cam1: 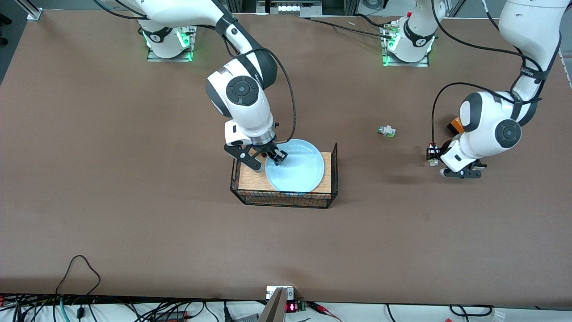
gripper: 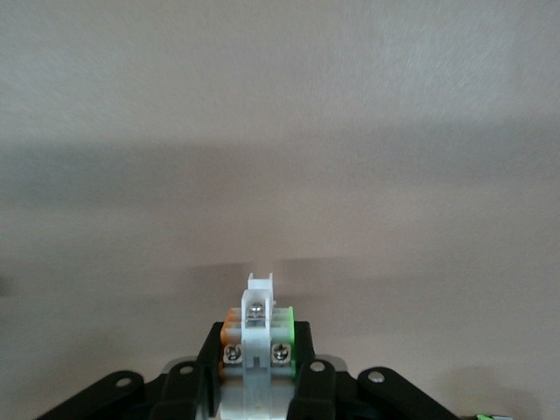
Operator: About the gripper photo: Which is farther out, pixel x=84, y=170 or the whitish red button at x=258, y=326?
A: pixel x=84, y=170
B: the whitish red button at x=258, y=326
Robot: A
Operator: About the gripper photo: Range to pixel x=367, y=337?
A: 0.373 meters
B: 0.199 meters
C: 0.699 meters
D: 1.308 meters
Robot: B
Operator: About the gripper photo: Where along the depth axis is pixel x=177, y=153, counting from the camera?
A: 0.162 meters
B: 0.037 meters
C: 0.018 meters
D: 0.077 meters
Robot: A
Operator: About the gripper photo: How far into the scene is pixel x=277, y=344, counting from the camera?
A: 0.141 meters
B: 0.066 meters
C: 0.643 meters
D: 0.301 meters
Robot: A
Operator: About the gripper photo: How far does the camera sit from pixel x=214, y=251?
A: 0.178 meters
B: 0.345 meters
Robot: A
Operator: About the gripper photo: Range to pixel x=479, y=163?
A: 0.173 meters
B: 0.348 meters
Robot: A
